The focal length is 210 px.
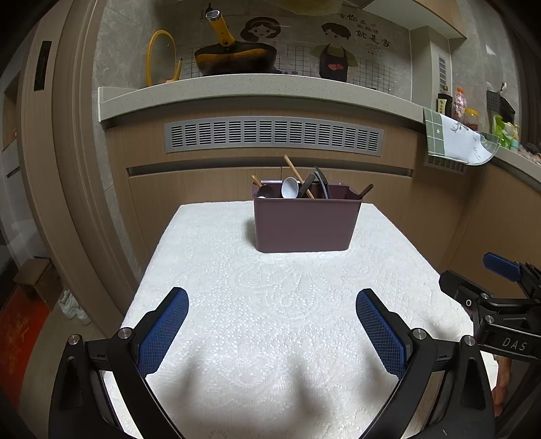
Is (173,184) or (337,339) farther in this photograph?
(173,184)

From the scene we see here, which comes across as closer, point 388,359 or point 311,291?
point 388,359

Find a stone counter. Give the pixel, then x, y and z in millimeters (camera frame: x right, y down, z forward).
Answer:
(254, 91), at (-39, -311, 398)

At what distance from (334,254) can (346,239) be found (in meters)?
0.035

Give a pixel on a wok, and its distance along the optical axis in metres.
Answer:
[233, 59], 0.490 metres

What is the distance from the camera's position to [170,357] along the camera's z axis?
189 millimetres

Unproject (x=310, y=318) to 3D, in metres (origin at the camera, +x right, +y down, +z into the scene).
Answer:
(0.052, 0.119, 0.252)

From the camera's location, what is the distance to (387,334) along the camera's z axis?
0.070 metres

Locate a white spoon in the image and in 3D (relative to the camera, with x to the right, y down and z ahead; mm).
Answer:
[290, 187], at (35, -75, 380)

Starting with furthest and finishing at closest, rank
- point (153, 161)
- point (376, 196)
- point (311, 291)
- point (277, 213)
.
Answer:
point (376, 196)
point (153, 161)
point (277, 213)
point (311, 291)

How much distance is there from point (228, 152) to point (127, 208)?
0.366 meters

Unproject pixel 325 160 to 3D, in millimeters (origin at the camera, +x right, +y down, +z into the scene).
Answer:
(146, -184, 531)

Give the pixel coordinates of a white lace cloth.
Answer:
(271, 321)

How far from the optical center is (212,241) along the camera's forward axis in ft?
1.290

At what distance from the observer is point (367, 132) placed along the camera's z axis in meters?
0.483

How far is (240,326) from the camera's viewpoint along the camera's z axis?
0.783 ft

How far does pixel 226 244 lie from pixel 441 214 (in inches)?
32.77

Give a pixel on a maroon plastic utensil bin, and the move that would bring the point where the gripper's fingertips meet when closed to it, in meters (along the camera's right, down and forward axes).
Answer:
(306,225), offset (0.059, -0.041, 0.213)

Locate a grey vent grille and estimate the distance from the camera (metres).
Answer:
(274, 135), 0.479 metres

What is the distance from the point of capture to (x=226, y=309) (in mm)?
261

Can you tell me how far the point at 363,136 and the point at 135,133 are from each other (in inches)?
24.32

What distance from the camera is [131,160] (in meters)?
0.465

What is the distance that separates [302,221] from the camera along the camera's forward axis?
13.33 inches
